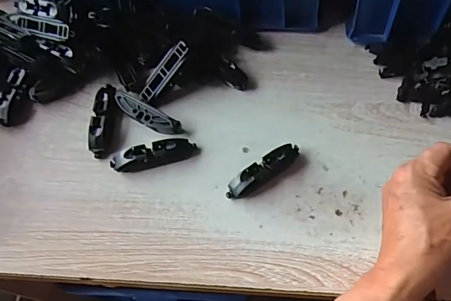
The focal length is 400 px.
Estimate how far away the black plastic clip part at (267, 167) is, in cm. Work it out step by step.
Endpoints: (226, 196), (298, 146)
Actual size ≈ 8.5 cm
Size in the image = √((298 − 226)² + (196 − 146)²) = 88 px
Depth = focal length × actual size / size in the image = 400 × 8.5 / 88 = 38.6 cm
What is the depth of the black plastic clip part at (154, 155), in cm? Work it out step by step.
Endpoints: (109, 165), (196, 145)
Actual size ≈ 8.8 cm
Size in the image = √((196 − 109)² + (165 − 145)²) = 89 px
Depth = focal length × actual size / size in the image = 400 × 8.8 / 89 = 39.6 cm
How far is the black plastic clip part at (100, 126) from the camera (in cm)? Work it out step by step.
Endpoints: (108, 84), (97, 158)
Actual size ≈ 7.7 cm
Size in the image = √((108 − 97)² + (158 − 84)²) = 75 px
Depth = focal length × actual size / size in the image = 400 × 7.7 / 75 = 41.1 cm
